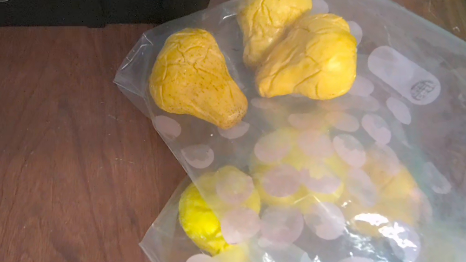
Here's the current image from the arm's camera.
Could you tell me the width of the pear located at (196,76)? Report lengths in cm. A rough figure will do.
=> Roughly 6cm.
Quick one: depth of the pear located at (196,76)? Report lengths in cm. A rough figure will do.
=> That's 24cm.
